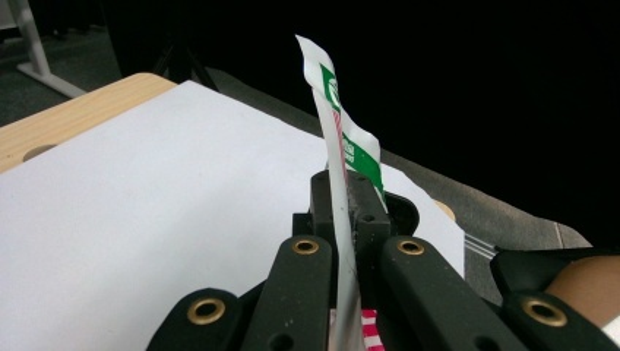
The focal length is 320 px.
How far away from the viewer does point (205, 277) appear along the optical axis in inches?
12.03

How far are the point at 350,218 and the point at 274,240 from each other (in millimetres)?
280

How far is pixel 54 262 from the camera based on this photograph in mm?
282

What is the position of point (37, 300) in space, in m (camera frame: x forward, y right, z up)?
(0.257, -0.223, -0.102)

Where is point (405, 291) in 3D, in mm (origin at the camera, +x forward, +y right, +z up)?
(61, 18, -22)

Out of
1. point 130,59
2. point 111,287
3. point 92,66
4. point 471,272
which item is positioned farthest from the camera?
point 92,66

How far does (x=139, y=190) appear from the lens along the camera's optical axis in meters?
0.360

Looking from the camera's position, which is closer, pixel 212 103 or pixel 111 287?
pixel 111 287

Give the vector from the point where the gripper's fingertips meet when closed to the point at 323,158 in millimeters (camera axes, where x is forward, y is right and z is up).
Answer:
(368, 11, 33)

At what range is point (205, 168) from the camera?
0.409 m

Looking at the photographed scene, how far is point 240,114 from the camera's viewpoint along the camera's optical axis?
1.679ft

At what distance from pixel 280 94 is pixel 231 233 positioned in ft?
3.919

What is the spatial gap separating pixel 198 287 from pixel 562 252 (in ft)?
4.384

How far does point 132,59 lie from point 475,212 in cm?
172.8

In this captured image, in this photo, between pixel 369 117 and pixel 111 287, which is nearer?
pixel 111 287

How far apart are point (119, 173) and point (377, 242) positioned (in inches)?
14.85

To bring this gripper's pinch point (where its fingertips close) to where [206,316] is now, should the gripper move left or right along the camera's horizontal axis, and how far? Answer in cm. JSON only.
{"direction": "left", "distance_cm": 2.7}

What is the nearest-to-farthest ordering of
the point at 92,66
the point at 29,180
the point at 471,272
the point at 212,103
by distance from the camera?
the point at 29,180 < the point at 212,103 < the point at 471,272 < the point at 92,66

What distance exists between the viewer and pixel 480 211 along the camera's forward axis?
59.99 inches

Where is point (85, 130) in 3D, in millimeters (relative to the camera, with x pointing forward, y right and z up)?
(436, -311, 62)

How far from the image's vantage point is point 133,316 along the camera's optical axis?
0.266m

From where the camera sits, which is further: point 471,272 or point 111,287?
point 471,272

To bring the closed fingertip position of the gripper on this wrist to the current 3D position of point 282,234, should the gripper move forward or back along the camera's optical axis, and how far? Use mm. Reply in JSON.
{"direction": "forward", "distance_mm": 249}

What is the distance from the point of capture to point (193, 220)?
0.349m

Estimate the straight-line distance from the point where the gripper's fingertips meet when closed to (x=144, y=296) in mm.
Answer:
248

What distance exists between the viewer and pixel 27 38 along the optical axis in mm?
1414

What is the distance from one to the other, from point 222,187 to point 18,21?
5.450 feet
